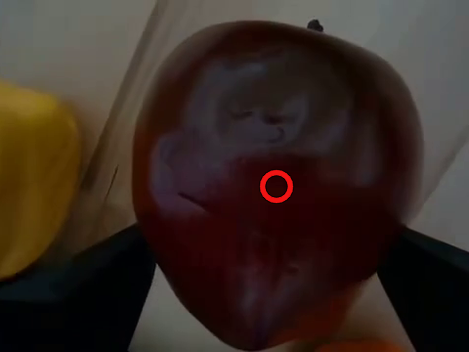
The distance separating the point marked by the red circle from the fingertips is 4.7 centimetres.
